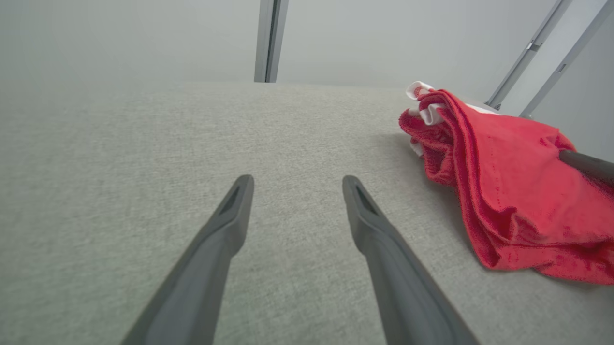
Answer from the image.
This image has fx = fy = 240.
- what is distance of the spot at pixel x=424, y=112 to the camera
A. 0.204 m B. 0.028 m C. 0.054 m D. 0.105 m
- A
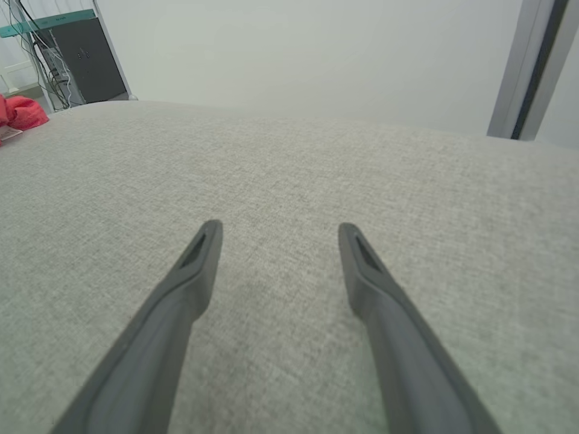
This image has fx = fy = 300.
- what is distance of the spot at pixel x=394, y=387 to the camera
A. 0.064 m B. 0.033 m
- A
